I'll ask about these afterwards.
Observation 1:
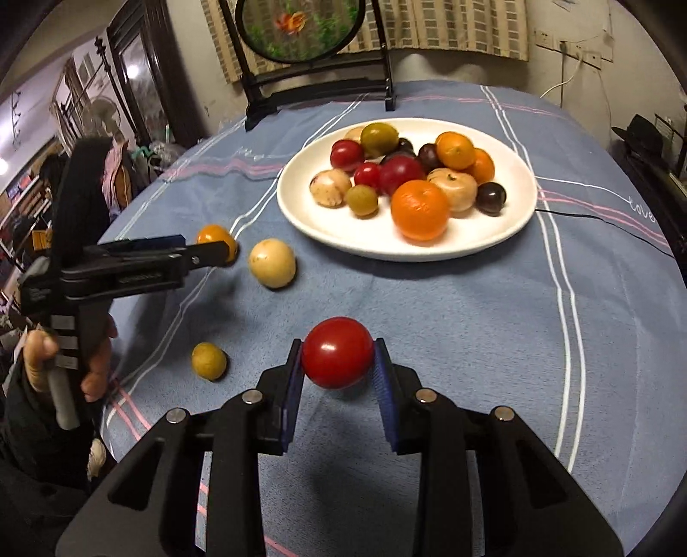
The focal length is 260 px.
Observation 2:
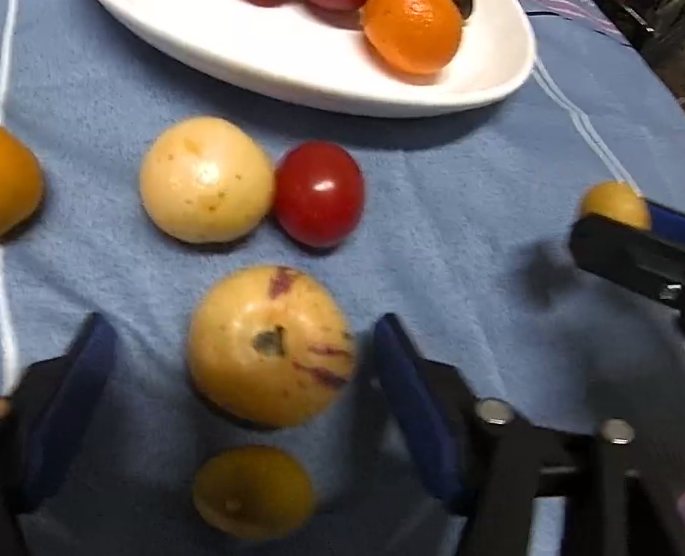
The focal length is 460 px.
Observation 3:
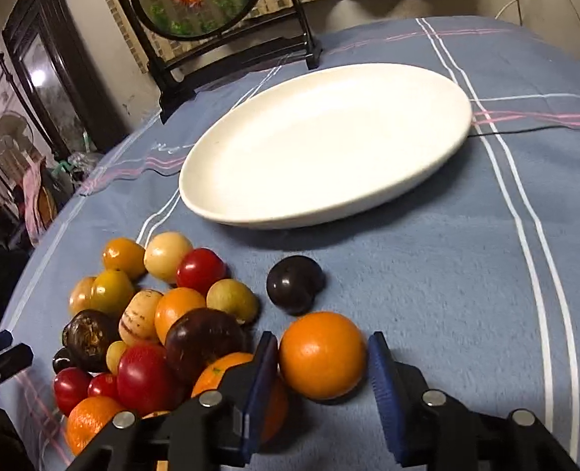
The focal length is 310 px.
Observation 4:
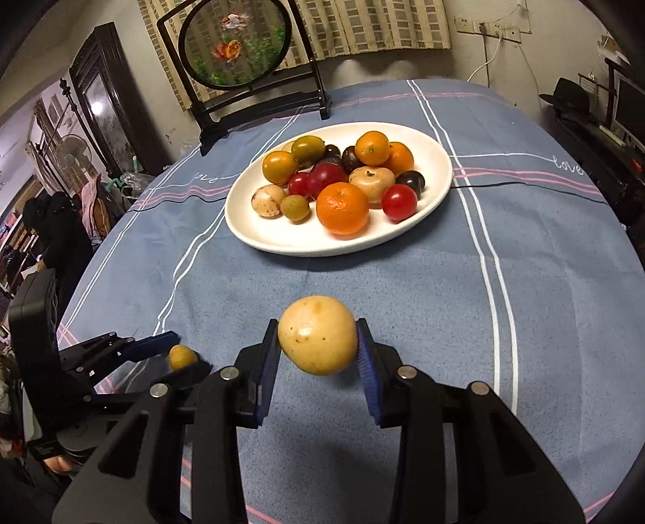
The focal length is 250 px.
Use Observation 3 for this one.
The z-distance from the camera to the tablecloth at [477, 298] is 12.2 cm.
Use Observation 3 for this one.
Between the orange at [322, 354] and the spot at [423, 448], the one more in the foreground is the spot at [423, 448].
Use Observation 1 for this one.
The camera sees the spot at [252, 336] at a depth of 18.1 cm.
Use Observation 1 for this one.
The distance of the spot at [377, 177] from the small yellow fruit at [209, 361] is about 20.5 cm.
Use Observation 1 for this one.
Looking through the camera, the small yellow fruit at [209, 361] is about 15.7 cm away.
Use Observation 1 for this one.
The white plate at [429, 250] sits 15.6 cm from the camera.
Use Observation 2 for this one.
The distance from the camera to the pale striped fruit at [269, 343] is 10.0 cm.
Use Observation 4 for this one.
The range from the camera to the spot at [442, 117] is 33.1 cm.
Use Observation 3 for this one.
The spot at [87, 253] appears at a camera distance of 32.6 cm.
